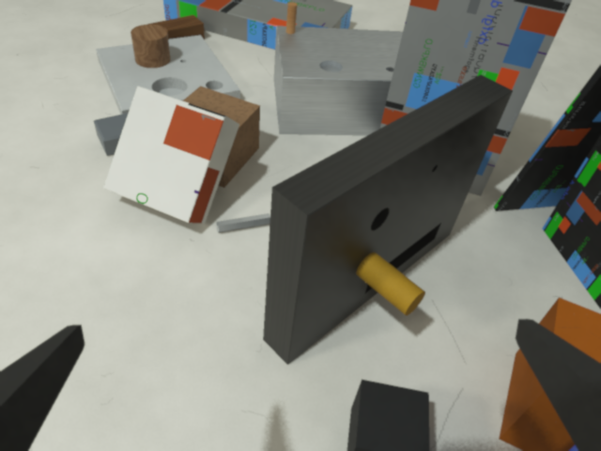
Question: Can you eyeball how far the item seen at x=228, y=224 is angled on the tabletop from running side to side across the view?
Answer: 18°

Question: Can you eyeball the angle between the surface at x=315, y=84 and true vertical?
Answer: 1°

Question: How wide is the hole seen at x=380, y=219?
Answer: 14 mm

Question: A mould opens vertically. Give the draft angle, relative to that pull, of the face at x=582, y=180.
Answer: 0°

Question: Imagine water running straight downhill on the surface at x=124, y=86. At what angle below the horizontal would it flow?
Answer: 0°

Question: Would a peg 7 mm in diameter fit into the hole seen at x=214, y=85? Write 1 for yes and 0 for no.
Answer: 1

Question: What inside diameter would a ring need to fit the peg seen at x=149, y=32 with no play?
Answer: 32 mm

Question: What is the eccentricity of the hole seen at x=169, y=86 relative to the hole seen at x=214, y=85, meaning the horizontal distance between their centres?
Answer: 38 mm

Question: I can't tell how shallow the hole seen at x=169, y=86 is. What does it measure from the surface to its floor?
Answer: 11 mm

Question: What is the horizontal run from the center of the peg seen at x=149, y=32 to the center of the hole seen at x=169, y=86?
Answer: 49 mm

